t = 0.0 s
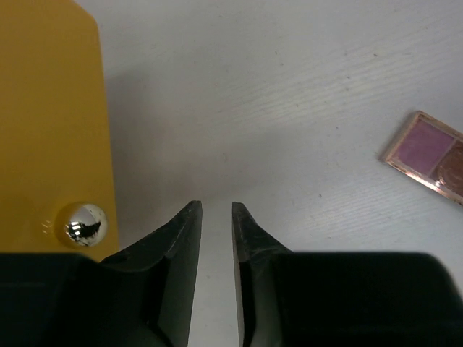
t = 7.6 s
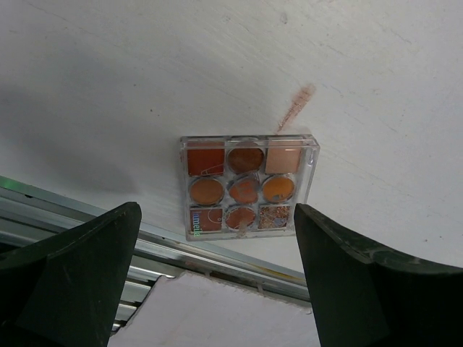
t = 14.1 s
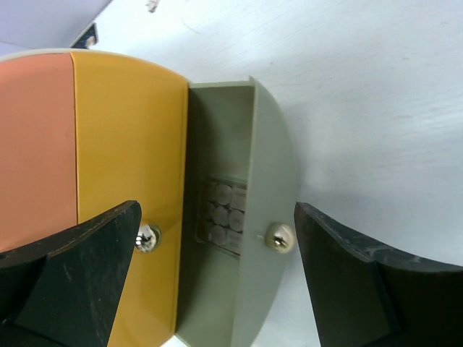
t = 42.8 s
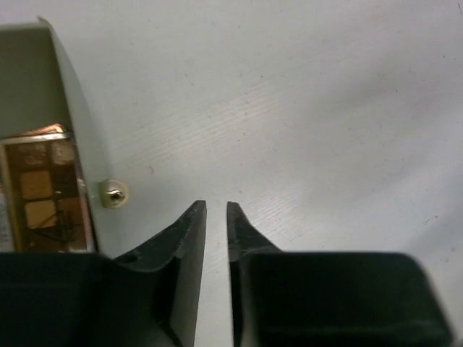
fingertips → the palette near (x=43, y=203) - 5.0 in
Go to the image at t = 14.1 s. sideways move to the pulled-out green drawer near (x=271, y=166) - right: 1.4 in
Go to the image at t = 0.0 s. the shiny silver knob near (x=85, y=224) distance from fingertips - 2.5 in
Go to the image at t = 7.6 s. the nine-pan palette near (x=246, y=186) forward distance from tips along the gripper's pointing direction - 0.6 in
